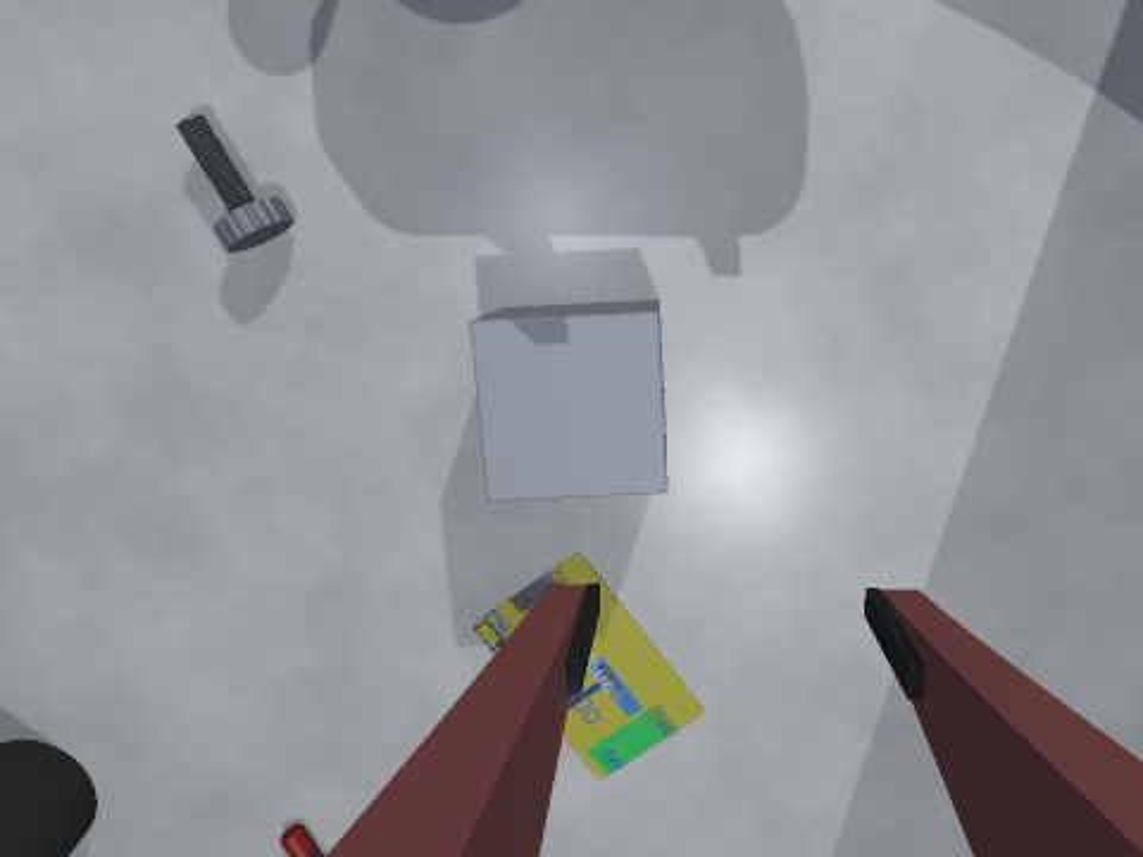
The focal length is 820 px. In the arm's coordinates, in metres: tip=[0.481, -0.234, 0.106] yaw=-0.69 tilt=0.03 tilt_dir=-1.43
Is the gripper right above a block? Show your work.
Block: pixel (570, 401)
Going straight down, the gripper lands at: (695, 412)
Error right in the image ≈ -0.041 m
Error up in the image ≈ 0.015 m
Image right, in the arm's axes = (cos(yaw), sin(yaw)) = (cos(-0.69), sin(-0.69)) = (0.771, -0.637)
Image up, in the arm's axes = (-sin(yaw), cos(yaw)) = (0.637, 0.771)
Move = error right × image right + error up × image up = -0.041 × (0.771, -0.637) + 0.015 × (0.637, 0.771) = (-0.022, 0.038) m
Goal = tip + move = (0.481, -0.234) + (-0.022, 0.038) = (0.459, -0.196) m
Distance to move = √((-0.022)² + 0.038²) = 0.044 m
Lined up (within 0.02 m)? 0.044 ≥ 0.02, so no
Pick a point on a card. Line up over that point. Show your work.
Card: pixel (617, 684)
Going straight down, the gripper lands at: (695, 412)
Error right in the image ≈ -0.029 m
Error up in the image ≈ -0.112 m
Image right, in the arm's axes = (cos(yaw), sin(yaw)) = (cos(-0.69), sin(-0.69)) = (0.771, -0.637)
Image up, in the arm's axes = (-sin(yaw), cos(yaw)) = (0.637, 0.771)
Move = error right × image right + error up × image up = -0.029 × (0.771, -0.637) + (-0.112) × (0.637, 0.771) = (-0.094, -0.068) m
Goal = tip + move = (0.481, -0.234) + (-0.094, -0.068) = (0.387, -0.302) m
Distance to move = √((-0.094)² + (-0.068)²) = 0.116 m
Lined up before the move (within 0.02 m)? 0.116 ≥ 0.02, so no
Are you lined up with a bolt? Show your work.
Bolt: pixel (225, 174)
Going straight down, the gripper lands at: (695, 412)
Error right in the image ≈ -0.160 m
Error up in the image ≈ 0.082 m
Image right, in the arm's axes = (cos(yaw), sin(yaw)) = (cos(-0.69), sin(-0.69)) = (0.771, -0.637)
Image up, in the arm's axes = (-sin(yaw), cos(yaw)) = (0.637, 0.771)
Move = error right × image right + error up × image up = -0.160 × (0.771, -0.637) + 0.082 × (0.637, 0.771) = (-0.071, 0.165) m
Goal = tip + move = (0.481, -0.234) + (-0.071, 0.165) = (0.410, -0.069) m
Distance to move = √((-0.071)² + 0.165²) = 0.180 m
Lined up (within 0.02 m)? 0.180 ≥ 0.02, so no
